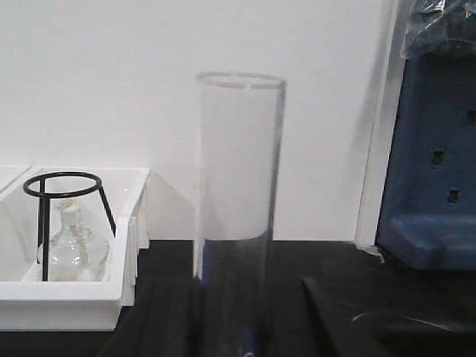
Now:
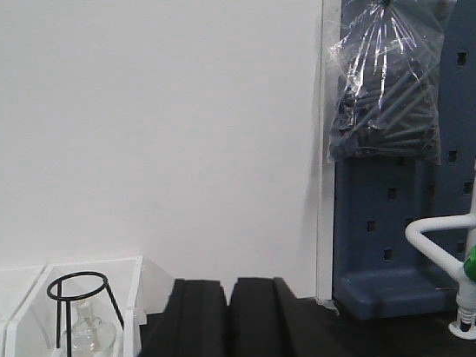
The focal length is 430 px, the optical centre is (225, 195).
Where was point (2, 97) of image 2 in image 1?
out of view
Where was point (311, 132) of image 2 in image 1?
[378, 27]
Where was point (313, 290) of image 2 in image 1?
[352, 233]
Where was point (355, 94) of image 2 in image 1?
out of view
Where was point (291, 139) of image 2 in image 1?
[351, 34]
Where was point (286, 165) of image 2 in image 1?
[339, 69]
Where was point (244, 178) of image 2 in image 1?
[284, 81]
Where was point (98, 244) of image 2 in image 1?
[97, 147]
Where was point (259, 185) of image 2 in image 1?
[302, 92]
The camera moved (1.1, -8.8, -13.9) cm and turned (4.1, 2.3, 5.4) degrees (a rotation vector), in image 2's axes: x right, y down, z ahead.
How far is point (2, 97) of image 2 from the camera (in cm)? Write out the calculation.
Same point in image 1: out of view, so can't triangulate
Depth ≈ 64.6 cm
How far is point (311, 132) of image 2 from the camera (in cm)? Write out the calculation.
Same point in image 1: (378, 27)
Lens distortion: small
With the camera's turn undone = (378, 27) rotated by (-4.1, -2.3, -5.4) degrees = (341, 51)
Shift in y = 51 − 132 = -81 px
Pixels from centre = 51 − 195 = -144 px
Depth = (focal length × move down − pixels from centre × move ahead) / shift = (430 × (-8.8) − (-144) × (-13.9)) / (-81) = (-3784 − 2001.6) / (-81) = -5785.6 / (-81) = 71.4 cm
